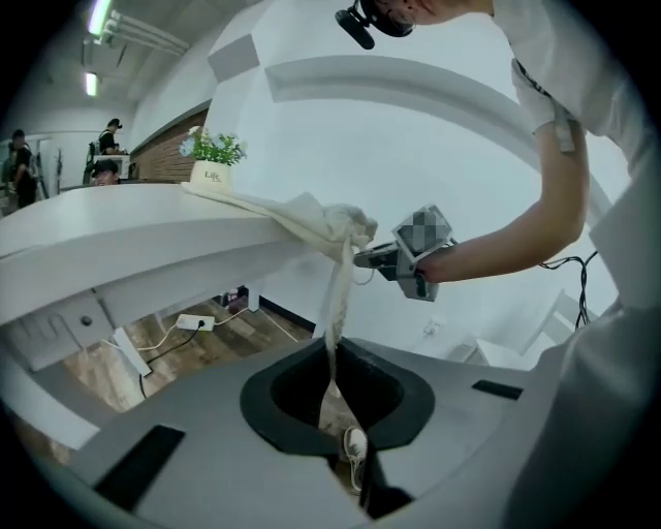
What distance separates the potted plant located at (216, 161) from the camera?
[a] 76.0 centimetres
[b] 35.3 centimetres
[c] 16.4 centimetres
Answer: [b] 35.3 centimetres
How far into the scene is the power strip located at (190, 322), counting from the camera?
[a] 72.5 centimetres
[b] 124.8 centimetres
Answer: [a] 72.5 centimetres
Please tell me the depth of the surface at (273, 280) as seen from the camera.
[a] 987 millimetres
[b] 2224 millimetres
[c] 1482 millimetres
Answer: [a] 987 millimetres
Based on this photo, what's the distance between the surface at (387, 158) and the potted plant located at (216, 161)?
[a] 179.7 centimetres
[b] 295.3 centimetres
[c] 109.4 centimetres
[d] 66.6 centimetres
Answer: [d] 66.6 centimetres
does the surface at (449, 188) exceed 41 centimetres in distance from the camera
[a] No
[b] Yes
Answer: [b] Yes
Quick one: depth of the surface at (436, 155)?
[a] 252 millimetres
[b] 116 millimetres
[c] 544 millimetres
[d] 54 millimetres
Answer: [c] 544 millimetres
